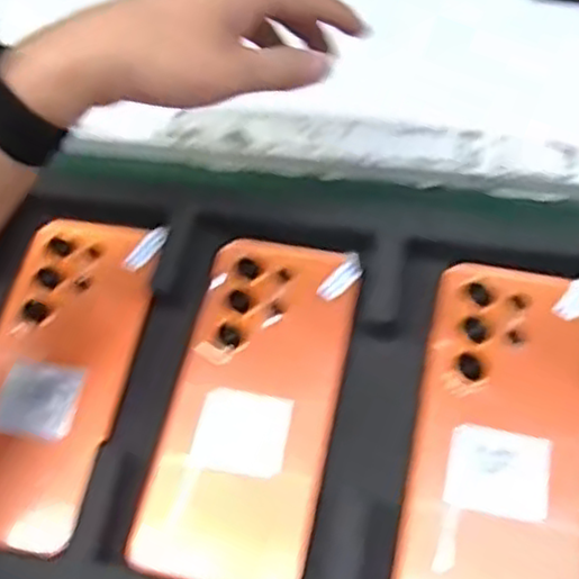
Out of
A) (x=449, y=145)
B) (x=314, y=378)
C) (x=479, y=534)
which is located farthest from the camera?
(x=449, y=145)

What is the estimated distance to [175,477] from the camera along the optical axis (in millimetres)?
379

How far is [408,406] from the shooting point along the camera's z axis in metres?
0.389

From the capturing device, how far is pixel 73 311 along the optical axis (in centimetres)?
42.5

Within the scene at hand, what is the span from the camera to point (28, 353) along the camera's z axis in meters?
0.416

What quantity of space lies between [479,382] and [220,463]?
0.428 feet

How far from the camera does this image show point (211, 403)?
15.48 inches

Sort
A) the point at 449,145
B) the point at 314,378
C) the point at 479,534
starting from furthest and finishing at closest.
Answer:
the point at 449,145 → the point at 314,378 → the point at 479,534

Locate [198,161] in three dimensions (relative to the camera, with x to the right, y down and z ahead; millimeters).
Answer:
(-60, -85, 506)

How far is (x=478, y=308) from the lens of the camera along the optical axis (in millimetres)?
402

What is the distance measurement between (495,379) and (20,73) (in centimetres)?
25.8

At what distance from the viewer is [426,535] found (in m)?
0.360

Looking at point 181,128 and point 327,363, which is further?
point 181,128

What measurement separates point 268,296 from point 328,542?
0.126 metres

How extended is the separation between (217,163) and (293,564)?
256 millimetres

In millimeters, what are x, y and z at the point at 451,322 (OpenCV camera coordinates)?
(83, 16, 401)

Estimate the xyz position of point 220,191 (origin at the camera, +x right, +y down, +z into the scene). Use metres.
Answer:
(-0.040, -0.058, 0.454)

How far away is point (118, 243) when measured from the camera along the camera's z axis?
1.459ft

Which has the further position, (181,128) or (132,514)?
(181,128)

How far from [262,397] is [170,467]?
5.5 cm

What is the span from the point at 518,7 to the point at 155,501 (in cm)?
40.6

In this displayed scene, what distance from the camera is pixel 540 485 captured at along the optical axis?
36.2 centimetres
